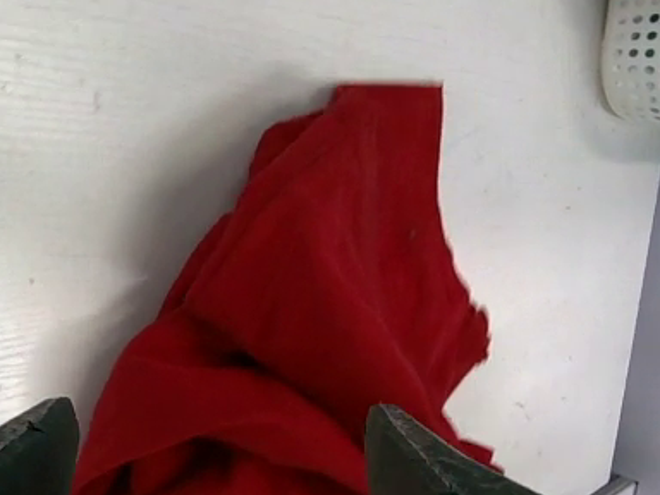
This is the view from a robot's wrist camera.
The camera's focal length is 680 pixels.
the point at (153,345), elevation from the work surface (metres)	0.028
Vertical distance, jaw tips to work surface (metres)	0.134
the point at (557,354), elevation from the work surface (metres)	0.000
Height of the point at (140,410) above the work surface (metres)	0.040
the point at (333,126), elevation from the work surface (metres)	0.036
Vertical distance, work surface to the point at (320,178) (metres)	0.052
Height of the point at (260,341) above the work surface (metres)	0.058
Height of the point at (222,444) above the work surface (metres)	0.057
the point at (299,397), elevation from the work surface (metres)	0.072
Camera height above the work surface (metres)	0.244
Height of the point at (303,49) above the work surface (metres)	0.000
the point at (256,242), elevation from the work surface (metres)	0.055
